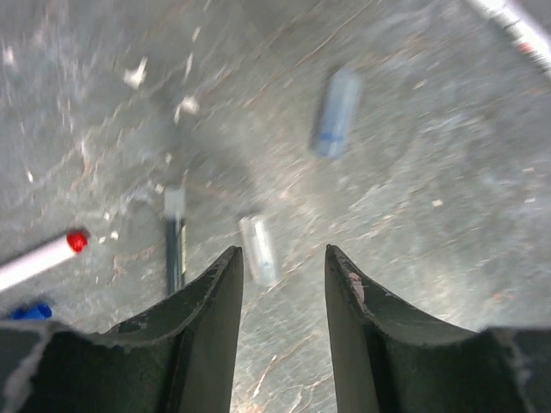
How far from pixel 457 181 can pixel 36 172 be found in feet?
0.74

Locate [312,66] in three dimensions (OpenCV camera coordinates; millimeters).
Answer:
(18, -68, 180)

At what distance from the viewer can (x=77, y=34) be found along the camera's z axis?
0.15 meters

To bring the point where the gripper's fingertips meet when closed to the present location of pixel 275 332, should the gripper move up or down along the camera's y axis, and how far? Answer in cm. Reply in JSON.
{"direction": "down", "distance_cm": 5.9}

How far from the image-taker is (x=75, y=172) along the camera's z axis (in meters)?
0.17

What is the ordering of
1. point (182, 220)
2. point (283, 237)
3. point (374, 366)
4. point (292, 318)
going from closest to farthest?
1. point (374, 366)
2. point (182, 220)
3. point (283, 237)
4. point (292, 318)

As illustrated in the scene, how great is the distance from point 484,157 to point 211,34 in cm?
17.8

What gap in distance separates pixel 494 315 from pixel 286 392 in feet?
0.57

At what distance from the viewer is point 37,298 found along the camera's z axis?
0.596 ft

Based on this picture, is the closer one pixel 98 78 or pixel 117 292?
pixel 98 78

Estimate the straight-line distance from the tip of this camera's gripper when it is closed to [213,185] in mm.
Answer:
59

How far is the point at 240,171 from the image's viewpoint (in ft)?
0.62

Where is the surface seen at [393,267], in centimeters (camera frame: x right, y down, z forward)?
(7.7, 3.9, 23.8)

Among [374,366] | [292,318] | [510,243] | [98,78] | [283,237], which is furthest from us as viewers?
[510,243]

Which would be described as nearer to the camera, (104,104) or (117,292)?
(104,104)

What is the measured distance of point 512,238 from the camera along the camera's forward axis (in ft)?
0.85

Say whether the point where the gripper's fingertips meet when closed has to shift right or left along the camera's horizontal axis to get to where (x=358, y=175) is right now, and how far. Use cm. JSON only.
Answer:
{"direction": "right", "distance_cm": 4.4}

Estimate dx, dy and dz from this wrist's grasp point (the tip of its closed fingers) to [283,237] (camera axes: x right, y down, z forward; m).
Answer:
(0.001, -0.002, 0.059)

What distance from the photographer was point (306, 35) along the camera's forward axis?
0.17m

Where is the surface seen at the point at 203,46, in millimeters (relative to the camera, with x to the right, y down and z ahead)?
(-32, -70, 164)

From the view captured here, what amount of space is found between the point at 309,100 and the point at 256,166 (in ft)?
0.14

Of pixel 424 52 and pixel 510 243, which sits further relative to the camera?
pixel 510 243

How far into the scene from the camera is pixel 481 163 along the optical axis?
0.23m

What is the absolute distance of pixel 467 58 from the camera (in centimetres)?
20.2

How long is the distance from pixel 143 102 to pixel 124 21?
0.03m

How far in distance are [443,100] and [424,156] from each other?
0.108 feet

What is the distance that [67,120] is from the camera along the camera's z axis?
0.524ft
